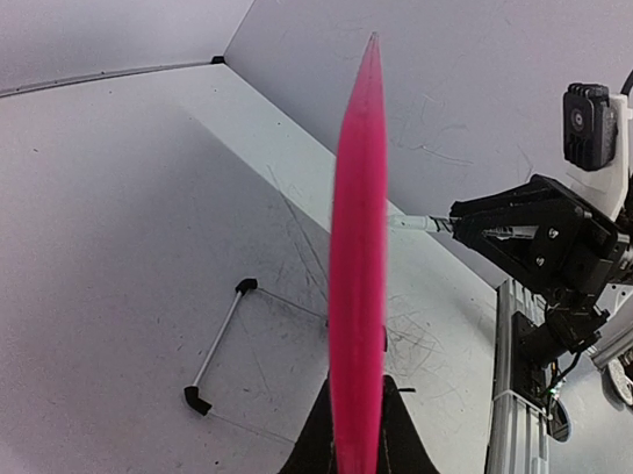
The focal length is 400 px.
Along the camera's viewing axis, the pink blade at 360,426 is 2 inches out.
